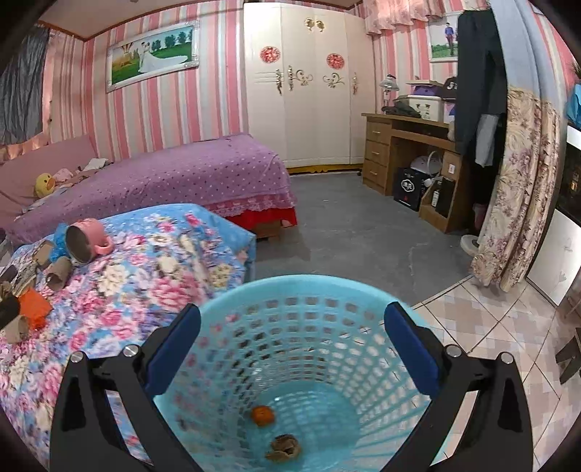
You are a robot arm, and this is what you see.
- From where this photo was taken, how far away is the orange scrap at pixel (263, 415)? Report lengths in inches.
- 10.4 inches
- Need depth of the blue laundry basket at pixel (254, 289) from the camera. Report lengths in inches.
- 9.2 inches
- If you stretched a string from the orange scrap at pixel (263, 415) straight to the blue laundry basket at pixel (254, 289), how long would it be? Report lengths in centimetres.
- 22.1 centimetres
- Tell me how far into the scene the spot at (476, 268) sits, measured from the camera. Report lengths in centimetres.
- 78.9 centimetres
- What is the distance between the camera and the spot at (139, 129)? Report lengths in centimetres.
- 214.7 centimetres
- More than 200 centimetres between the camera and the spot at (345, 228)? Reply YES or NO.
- NO
